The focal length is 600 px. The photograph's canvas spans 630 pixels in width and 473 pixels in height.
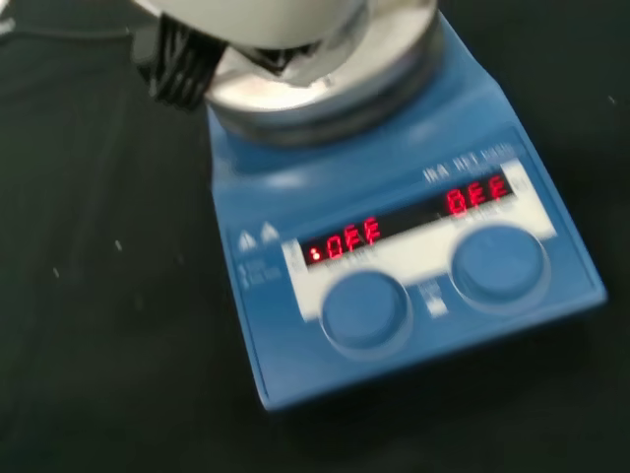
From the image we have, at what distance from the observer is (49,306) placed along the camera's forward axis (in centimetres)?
39.0

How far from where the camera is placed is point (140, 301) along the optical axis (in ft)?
1.215

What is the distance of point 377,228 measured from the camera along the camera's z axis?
28.5cm

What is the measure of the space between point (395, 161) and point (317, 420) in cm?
13.2

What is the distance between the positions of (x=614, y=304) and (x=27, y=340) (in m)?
0.334

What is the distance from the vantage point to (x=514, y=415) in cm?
26.3

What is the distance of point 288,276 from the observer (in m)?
0.286

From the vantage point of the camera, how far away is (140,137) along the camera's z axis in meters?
0.484

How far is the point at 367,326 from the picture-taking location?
0.857 ft

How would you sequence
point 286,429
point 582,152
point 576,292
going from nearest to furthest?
1. point 576,292
2. point 286,429
3. point 582,152

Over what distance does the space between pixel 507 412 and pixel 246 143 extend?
0.192m

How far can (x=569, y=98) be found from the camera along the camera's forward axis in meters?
0.375

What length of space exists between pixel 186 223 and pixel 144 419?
13.6cm

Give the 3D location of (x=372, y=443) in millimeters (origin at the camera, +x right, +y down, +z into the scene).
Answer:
(25, 93, 273)

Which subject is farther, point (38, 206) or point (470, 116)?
point (38, 206)

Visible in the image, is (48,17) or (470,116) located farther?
(48,17)

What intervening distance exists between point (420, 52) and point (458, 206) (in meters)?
0.082

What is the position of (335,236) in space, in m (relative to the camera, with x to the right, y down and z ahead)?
(0.008, 0.000, 0.289)

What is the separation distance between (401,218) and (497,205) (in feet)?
0.143

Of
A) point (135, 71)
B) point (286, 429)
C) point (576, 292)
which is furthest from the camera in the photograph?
point (135, 71)

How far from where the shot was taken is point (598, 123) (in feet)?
1.164

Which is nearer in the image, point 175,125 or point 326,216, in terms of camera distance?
point 326,216

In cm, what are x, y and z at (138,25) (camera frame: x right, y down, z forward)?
(-18.1, -21.4, 61.1)
